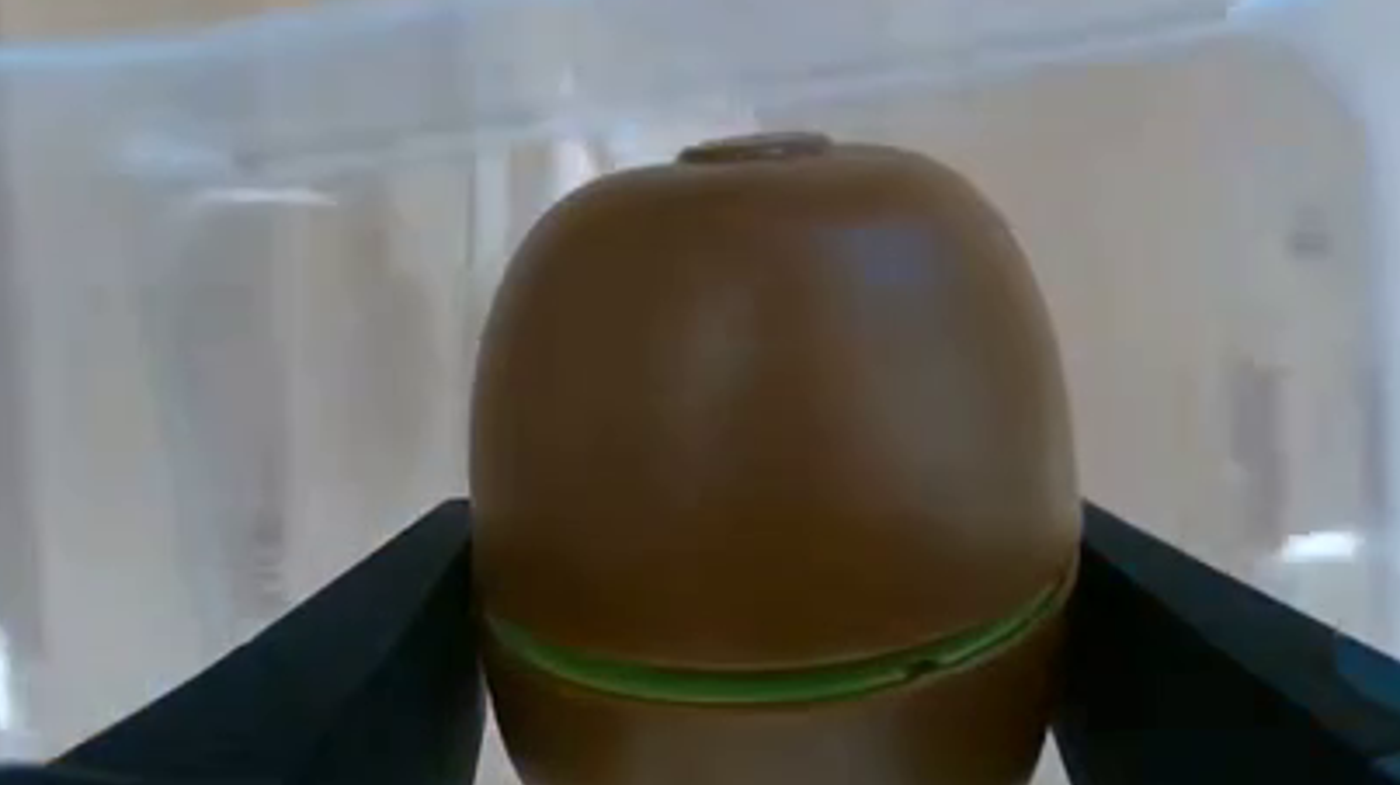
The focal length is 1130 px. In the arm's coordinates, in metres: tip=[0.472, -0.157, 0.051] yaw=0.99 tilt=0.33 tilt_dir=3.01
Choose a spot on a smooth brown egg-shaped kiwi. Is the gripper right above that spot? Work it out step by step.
Smooth brown egg-shaped kiwi: at (772, 536)
Going straight down, the gripper lands at: (772, 547)
Gap right in the picture ≈ 0.001 m
Gap up in the picture ≈ 0.008 m
Picture right, in the arm's axes = (cos(yaw), sin(yaw)) = (cos(0.99), sin(0.99)) = (0.549, 0.836)
Picture up, in the arm's axes = (-sin(yaw), cos(yaw)) = (-0.836, 0.549)
Move = gap right * picture right + gap up * picture up = 0.001 * (0.549, 0.836) + 0.008 * (-0.836, 0.549) = (-0.006, 0.005) m
Goal = tip + move = (0.472, -0.157) + (-0.006, 0.005) = (0.466, -0.152) m
Distance to move = sqrt((-0.006)^2 + 0.005^2) = 0.008 m
Lined up (within 0.02 m)? 0.008 < 0.02, so yes
